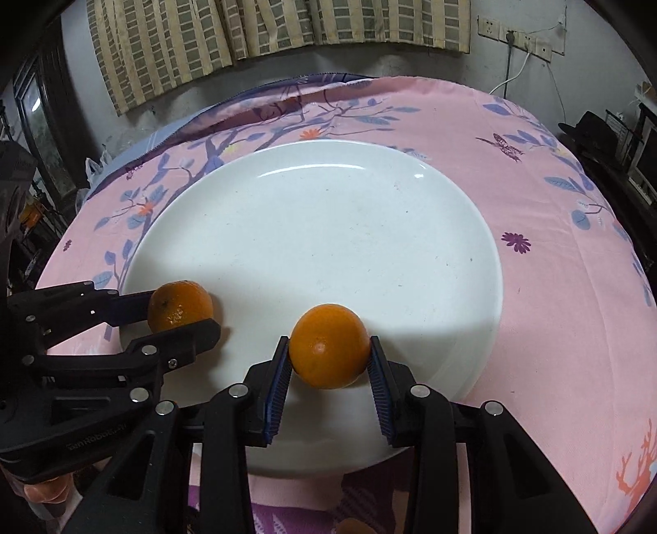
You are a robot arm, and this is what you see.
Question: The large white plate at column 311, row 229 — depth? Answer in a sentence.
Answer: The scene depth at the large white plate at column 311, row 229 is 0.188 m.

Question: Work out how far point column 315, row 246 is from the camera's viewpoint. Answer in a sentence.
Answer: The range from the camera to point column 315, row 246 is 0.178 m.

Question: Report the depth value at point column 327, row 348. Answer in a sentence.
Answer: From the lens, point column 327, row 348 is about 0.097 m away.

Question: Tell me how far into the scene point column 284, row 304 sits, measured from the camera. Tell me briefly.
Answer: Point column 284, row 304 sits 0.154 m from the camera.

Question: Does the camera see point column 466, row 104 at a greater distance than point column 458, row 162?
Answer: Yes

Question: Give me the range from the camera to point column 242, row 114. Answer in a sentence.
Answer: From where the picture was taken, point column 242, row 114 is about 0.338 m away.

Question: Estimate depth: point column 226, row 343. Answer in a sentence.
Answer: The distance between the lens and point column 226, row 343 is 0.143 m.

